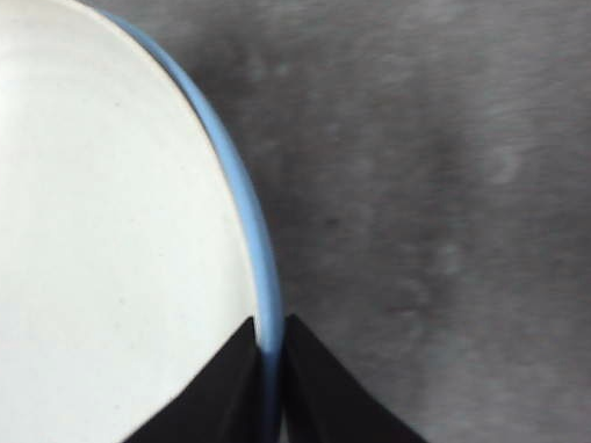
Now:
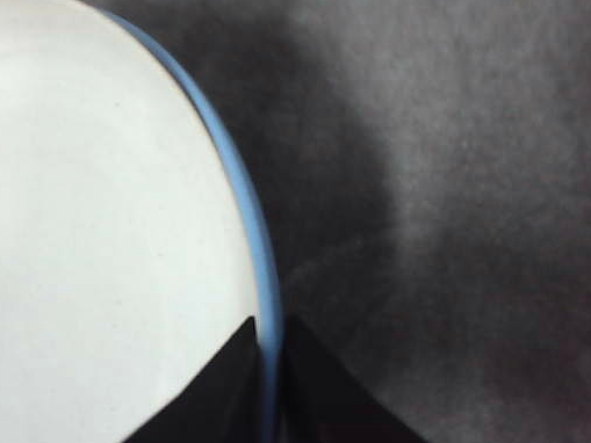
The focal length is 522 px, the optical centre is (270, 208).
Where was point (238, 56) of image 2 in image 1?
hidden
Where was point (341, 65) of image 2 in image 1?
hidden
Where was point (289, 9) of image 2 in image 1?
hidden
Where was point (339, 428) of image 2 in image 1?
on the gripper
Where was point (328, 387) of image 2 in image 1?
on the gripper
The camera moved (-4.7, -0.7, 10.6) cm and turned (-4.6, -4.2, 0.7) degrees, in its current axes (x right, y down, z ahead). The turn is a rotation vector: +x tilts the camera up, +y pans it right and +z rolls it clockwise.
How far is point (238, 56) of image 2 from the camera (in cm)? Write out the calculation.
Same point in image 1: hidden, so can't triangulate
Depth by eye ~ 17.5 cm
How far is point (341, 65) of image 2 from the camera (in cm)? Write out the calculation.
Same point in image 1: hidden, so can't triangulate
Depth by eye ~ 15.7 cm
